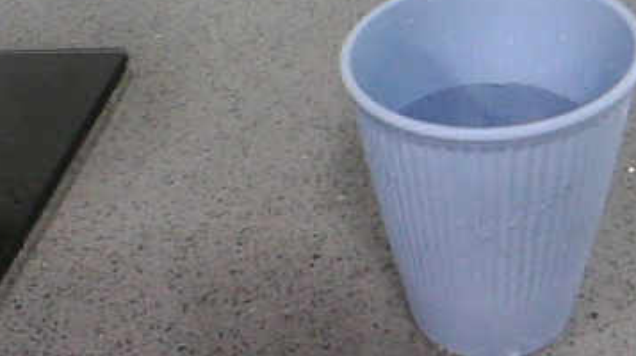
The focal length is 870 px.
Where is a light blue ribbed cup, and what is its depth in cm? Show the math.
Pixel: (492, 198)
Endpoints: (358, 122), (606, 194)
Size in pixels = sqrt((606 - 358)^2 + (194 - 122)^2) = 258 px
Actual size: about 7.3 cm
Depth = focal length * actual size / size in pixels = 870 * 7.3 / 258 = 24.6 cm
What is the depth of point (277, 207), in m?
0.37
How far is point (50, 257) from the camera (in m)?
0.37
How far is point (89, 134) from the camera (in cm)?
43.5
